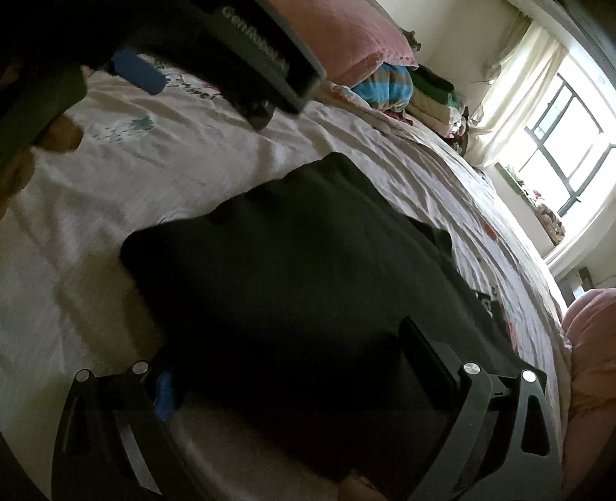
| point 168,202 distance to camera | 136 mm |
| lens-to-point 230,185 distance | 172 mm |
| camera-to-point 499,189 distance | 1828 mm |
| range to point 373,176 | 288 mm |
